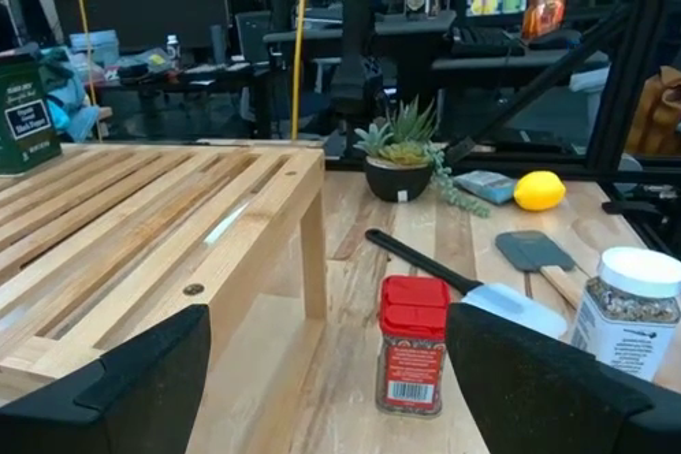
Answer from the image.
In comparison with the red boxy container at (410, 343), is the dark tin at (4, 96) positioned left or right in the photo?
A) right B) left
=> B) left
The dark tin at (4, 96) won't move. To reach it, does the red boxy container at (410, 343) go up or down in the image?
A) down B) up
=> B) up
